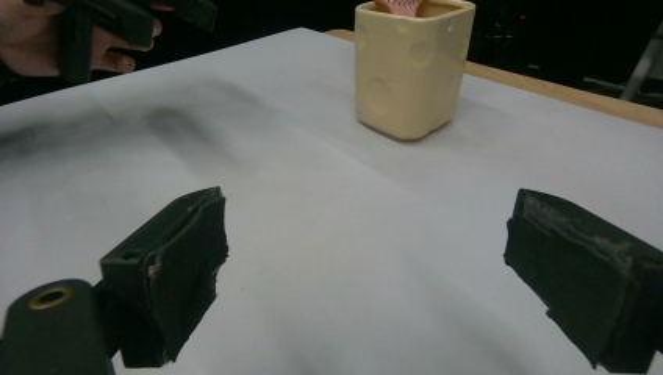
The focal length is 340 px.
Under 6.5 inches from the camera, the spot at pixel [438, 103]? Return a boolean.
False
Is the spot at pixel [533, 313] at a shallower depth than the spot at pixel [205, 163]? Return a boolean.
True
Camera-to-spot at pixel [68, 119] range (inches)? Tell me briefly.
I'd say 15.7 inches.
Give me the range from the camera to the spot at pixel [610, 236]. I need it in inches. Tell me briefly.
I'd estimate 2.5 inches.
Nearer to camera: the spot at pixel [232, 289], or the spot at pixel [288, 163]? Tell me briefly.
The spot at pixel [232, 289] is closer.
